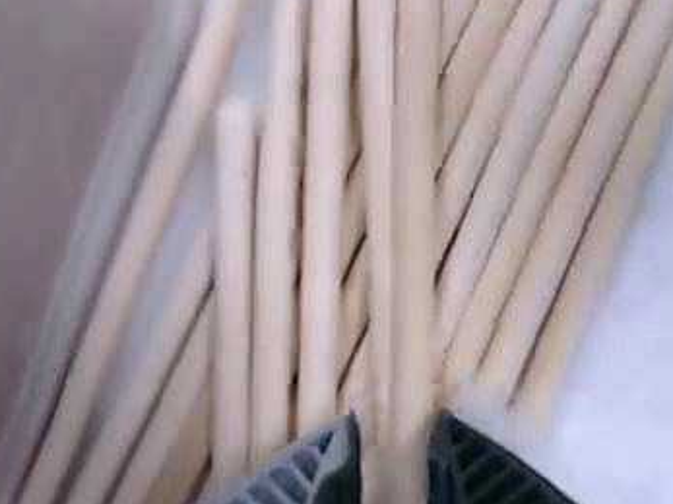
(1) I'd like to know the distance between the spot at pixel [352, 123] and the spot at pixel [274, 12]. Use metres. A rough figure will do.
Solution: 0.02 meters
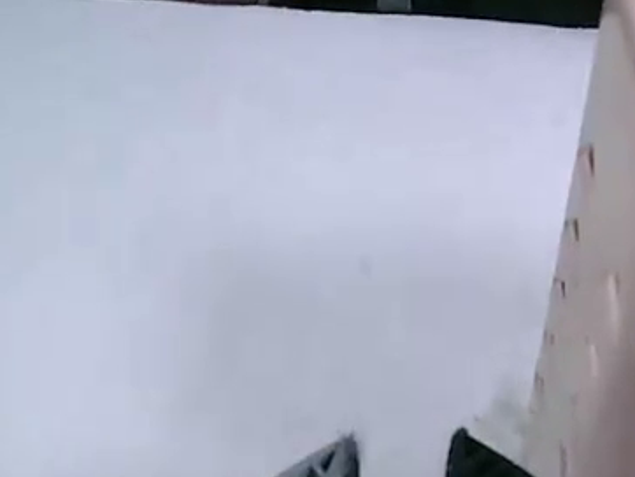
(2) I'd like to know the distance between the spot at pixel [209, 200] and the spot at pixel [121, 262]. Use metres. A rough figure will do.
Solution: 0.04 meters
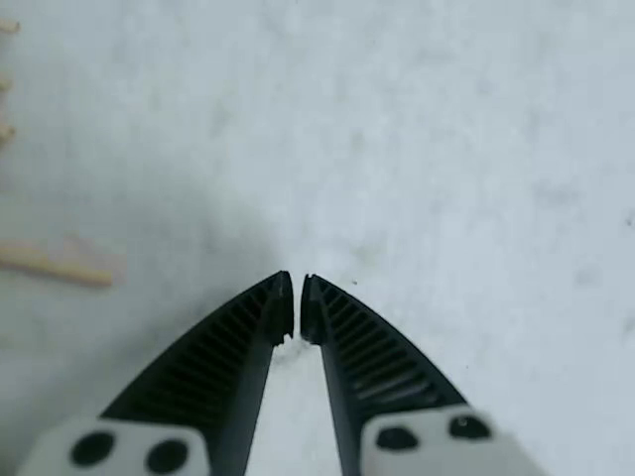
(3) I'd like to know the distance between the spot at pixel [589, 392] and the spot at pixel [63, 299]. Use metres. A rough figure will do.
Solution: 0.21 meters
